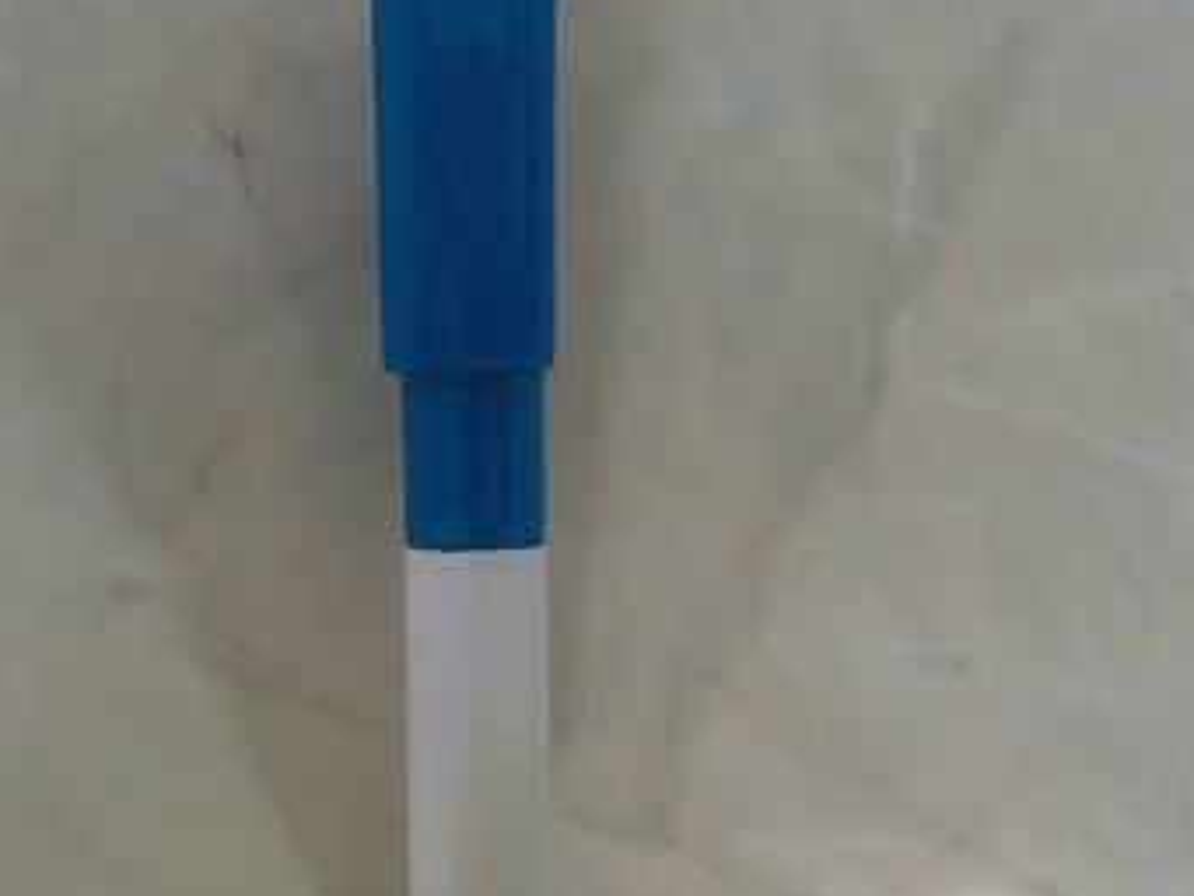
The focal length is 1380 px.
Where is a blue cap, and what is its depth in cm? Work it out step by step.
Pixel: (463, 19)
Endpoints: (379, 250), (551, 250)
Size in pixels = 551 − 379 = 172 px
Physical size ≈ 1.0 cm
Distance = focal length × physical size ÷ size in pixels = 1380 × 1.0 ÷ 172 = 8.0 cm
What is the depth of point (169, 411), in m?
0.092
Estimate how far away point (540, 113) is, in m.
0.081
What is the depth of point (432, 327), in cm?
8.1
